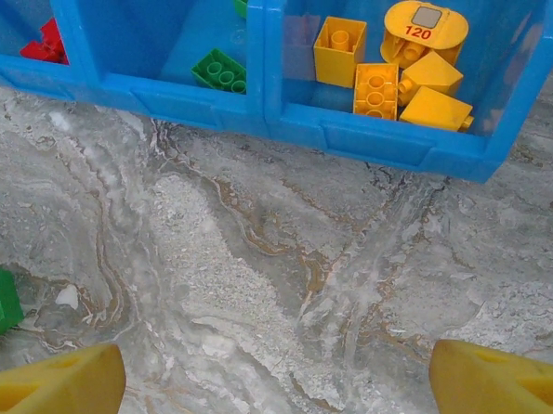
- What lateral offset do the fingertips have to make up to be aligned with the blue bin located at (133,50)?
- The off-center distance of the blue bin located at (133,50) from the gripper centerline is 119 millimetres left.
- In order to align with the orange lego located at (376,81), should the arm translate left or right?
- The orange lego located at (376,81) is positioned to the gripper's right.
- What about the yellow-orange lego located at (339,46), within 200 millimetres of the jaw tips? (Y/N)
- N
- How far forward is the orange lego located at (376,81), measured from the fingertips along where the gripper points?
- Measured along the approach axis, the fingertips are short of the orange lego located at (376,81) by 227 millimetres.
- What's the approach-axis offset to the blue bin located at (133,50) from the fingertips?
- To be level with the blue bin located at (133,50), the gripper must still advance 271 millimetres.
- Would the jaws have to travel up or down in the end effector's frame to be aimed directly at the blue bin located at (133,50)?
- For pointing at the blue bin located at (133,50), the required vertical shift in the gripper frame is up.
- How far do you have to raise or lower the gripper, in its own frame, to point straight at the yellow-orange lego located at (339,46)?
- The up/down move of the end effector in its own frame that lines it up with the yellow-orange lego located at (339,46) is 76 millimetres up.
